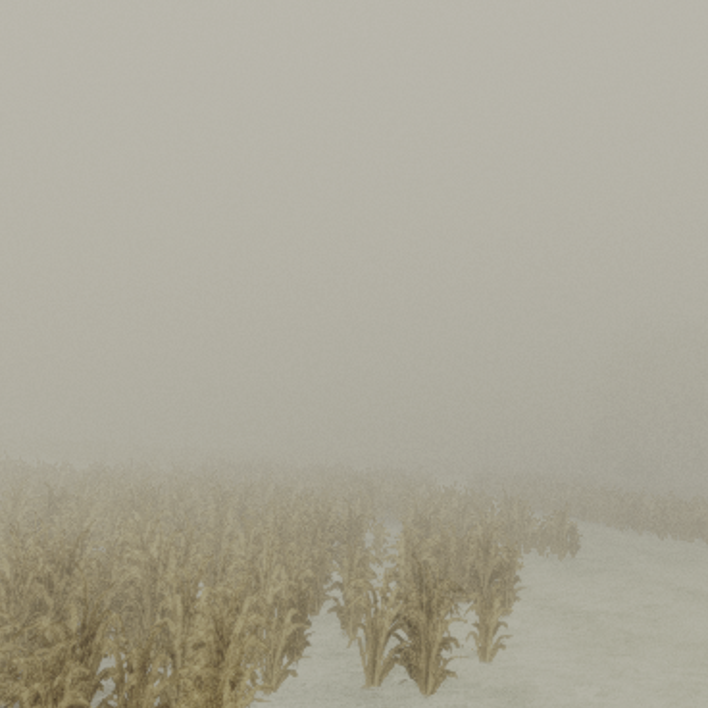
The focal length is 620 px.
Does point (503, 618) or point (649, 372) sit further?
point (649, 372)

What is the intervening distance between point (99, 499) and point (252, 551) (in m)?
8.54

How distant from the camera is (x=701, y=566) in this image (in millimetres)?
19649

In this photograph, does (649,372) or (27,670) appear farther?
(649,372)

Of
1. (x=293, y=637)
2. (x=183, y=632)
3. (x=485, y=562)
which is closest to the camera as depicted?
(x=183, y=632)

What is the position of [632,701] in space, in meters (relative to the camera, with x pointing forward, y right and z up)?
(8.75, 4.35, -5.46)

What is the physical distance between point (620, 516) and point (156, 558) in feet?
77.8

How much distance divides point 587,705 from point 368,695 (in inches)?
131

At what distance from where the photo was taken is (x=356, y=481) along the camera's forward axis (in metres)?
27.8

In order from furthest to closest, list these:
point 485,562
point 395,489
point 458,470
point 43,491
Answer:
point 458,470
point 395,489
point 43,491
point 485,562

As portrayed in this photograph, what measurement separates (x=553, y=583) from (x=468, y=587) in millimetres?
5357

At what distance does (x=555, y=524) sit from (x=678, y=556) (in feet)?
18.0

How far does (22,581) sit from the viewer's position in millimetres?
7652

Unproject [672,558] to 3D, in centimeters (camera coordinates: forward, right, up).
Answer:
(2089, 1177, -764)

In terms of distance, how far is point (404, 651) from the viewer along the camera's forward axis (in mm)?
8587

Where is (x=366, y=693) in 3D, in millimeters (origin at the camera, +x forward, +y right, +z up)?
(8646, 216, -4993)

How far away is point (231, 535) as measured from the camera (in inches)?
552

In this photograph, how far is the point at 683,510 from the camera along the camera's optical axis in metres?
24.8

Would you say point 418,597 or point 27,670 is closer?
point 27,670

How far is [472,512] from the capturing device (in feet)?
72.3

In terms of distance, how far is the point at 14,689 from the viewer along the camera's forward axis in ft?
20.0
